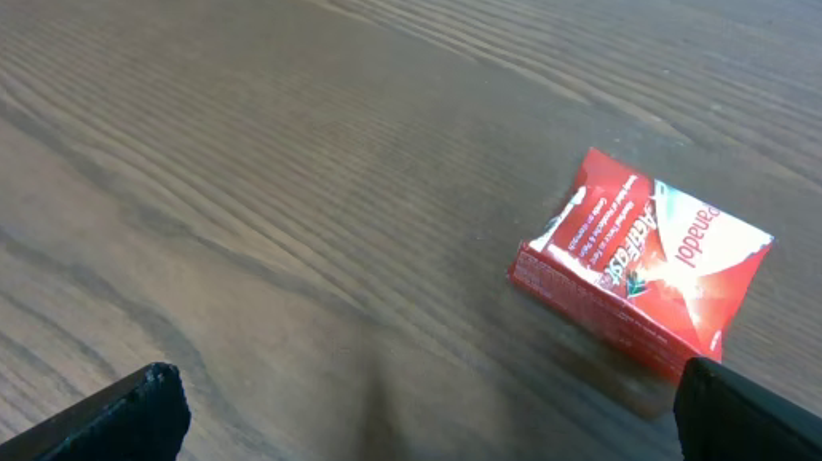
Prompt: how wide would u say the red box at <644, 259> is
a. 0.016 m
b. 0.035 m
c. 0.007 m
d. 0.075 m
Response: d

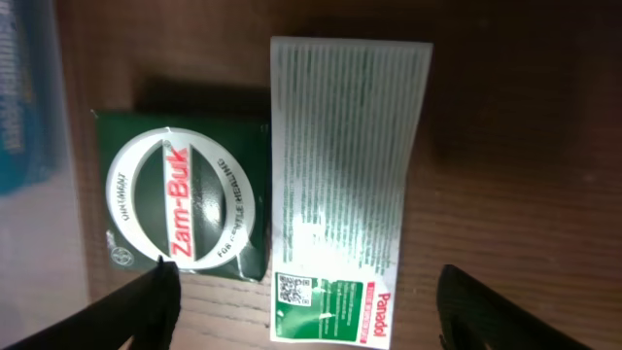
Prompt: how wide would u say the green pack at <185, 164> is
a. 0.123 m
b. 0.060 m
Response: b

